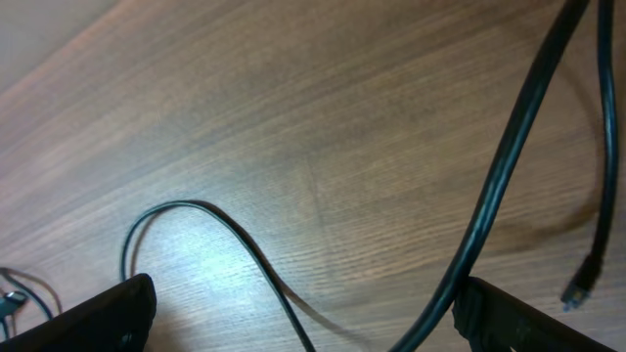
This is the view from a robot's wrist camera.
Q: remaining TCP advance to the small plug at (577, 292)?
A: 6.2 cm
Q: L/R offset to the small plug at (577, 292) from the tips?
A: right by 14.9 cm
